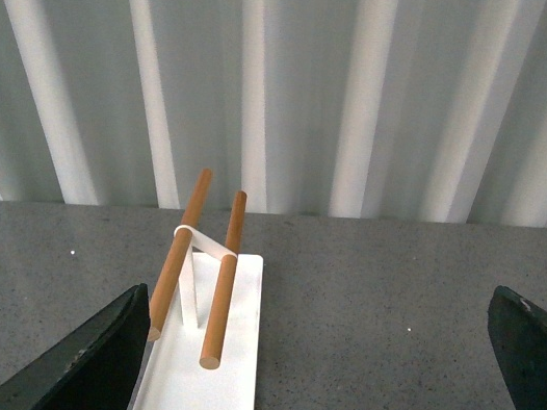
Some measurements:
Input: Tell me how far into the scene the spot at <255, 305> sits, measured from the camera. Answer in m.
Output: 0.498
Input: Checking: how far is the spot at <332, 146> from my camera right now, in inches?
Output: 25.6
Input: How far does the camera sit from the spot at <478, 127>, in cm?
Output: 58.8
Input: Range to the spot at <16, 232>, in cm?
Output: 61.3
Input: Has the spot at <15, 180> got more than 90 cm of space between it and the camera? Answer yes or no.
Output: no
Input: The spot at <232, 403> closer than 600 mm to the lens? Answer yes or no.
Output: yes
